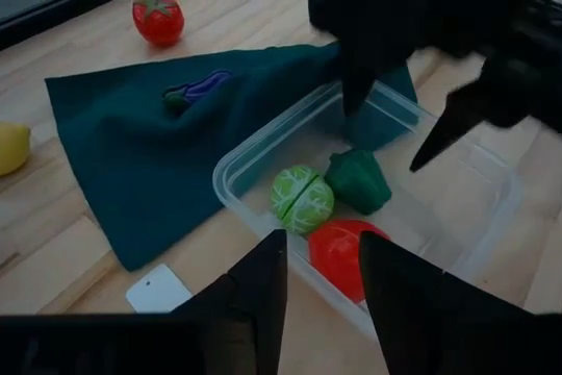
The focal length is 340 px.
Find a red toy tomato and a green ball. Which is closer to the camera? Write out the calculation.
Red toy tomato: at (162, 30), depth ~ 37.5 cm
Green ball: at (302, 194), depth ~ 25.0 cm
Comparison: 25.0 < 37.5
Closer: green ball
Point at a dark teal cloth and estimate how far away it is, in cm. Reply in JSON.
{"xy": [144, 152], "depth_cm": 30.6}
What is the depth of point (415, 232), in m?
0.290
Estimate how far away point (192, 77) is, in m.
0.367
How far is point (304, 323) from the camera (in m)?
0.245
